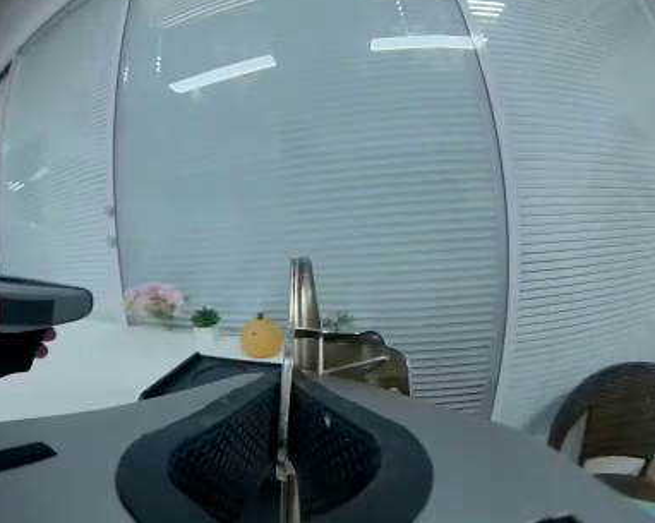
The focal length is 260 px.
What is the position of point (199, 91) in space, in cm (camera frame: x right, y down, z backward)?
(-33.7, -47.3, -57.2)

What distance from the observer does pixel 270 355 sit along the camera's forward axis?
51.8cm

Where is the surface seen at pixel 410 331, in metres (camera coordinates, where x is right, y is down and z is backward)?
(0.192, 0.160, -0.590)

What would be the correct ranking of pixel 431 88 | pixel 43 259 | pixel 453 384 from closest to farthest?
1. pixel 431 88
2. pixel 453 384
3. pixel 43 259

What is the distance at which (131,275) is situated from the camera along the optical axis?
0.657 meters

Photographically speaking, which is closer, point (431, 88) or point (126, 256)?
point (431, 88)

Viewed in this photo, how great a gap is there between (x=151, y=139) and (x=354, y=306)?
733 millimetres

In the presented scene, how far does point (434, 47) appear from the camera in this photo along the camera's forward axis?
50.5cm

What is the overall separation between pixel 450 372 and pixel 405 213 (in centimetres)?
39.0

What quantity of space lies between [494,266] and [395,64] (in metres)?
0.513

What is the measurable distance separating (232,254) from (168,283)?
8.98 inches

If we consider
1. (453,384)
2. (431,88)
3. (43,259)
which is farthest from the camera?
(43,259)

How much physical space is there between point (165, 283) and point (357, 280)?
1.740ft

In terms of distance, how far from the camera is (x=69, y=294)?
0.455ft

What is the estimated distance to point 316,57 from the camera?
535 mm

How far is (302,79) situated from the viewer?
54.5 cm

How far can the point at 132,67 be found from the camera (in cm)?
57.9

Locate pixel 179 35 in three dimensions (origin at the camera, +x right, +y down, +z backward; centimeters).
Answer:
(-43.3, -71.6, -55.4)

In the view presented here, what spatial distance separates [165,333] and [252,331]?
1.041 feet

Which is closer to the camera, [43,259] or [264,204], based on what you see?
[264,204]

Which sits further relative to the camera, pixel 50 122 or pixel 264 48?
pixel 50 122

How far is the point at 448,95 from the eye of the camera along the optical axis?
51.9cm

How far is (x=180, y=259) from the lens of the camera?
0.633m
